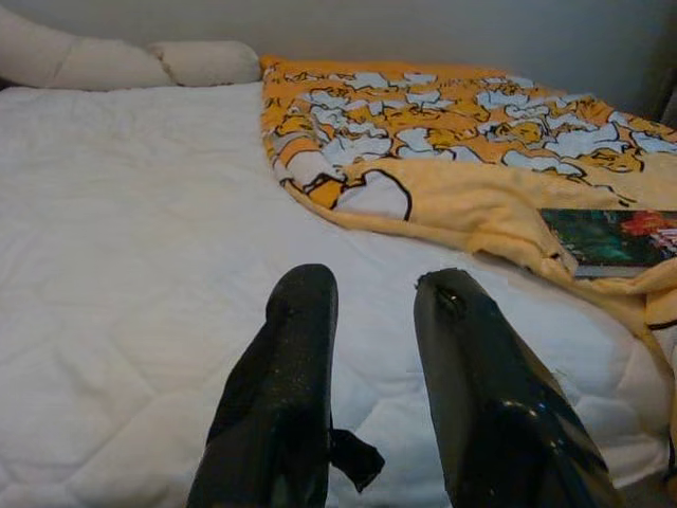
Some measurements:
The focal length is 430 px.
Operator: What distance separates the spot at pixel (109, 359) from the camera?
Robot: 37.7 cm.
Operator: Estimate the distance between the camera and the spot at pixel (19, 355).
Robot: 37.5 cm.
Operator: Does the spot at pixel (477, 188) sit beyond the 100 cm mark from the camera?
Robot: Nope.
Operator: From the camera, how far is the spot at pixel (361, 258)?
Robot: 50.8 cm.
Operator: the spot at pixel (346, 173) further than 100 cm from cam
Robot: Nope.
